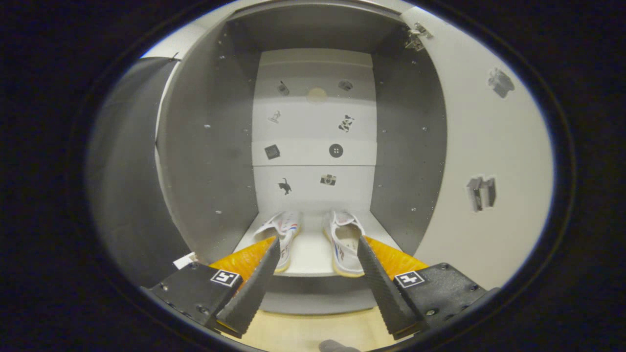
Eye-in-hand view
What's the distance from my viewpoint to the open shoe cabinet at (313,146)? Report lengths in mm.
401
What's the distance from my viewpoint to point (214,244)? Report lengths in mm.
201
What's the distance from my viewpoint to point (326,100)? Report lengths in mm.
377
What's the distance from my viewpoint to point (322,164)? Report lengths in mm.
411
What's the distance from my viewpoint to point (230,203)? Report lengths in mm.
277
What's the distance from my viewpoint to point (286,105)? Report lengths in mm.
374
